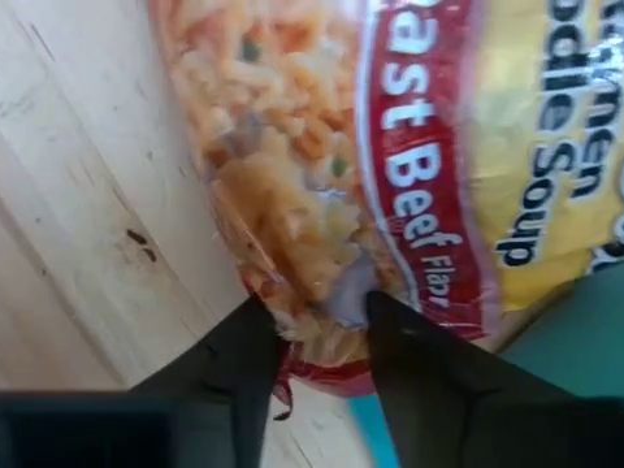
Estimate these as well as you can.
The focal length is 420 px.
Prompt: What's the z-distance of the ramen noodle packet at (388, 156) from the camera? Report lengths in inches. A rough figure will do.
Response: 3 inches

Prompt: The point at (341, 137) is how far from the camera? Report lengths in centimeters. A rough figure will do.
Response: 8 centimeters

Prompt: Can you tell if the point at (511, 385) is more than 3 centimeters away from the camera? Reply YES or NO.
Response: YES

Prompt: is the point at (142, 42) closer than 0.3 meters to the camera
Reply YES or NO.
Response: YES

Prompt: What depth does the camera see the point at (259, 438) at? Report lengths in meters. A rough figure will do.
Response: 0.08 meters

